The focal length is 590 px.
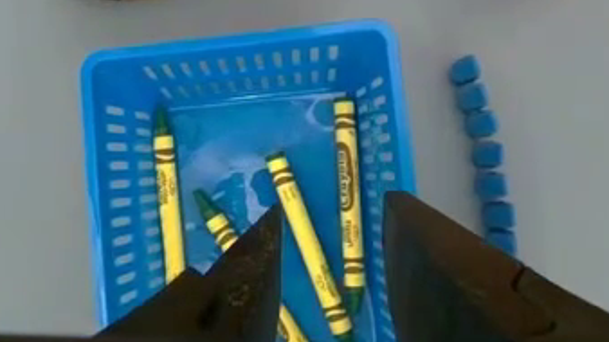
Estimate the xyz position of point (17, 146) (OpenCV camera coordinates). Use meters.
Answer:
(-0.131, -0.011, 0.257)

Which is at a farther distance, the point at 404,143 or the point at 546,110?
the point at 546,110

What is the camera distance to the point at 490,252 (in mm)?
82

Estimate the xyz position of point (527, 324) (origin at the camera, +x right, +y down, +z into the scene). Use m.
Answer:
(0.023, 0.016, 0.064)

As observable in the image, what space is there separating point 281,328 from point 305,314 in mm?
12

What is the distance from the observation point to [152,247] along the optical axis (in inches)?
9.55

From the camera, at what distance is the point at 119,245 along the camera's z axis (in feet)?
0.70

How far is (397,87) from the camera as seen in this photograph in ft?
0.66

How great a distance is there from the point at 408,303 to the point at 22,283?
0.22m

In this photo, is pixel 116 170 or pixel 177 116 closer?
pixel 116 170

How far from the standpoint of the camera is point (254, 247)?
0.08m

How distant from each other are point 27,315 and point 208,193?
3.88 inches

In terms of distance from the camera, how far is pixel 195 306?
64 millimetres

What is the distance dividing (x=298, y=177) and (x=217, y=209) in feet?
0.12

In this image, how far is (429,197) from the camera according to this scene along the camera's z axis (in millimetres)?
259

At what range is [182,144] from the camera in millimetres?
256

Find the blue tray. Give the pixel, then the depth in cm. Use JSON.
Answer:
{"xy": [114, 94], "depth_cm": 21.5}
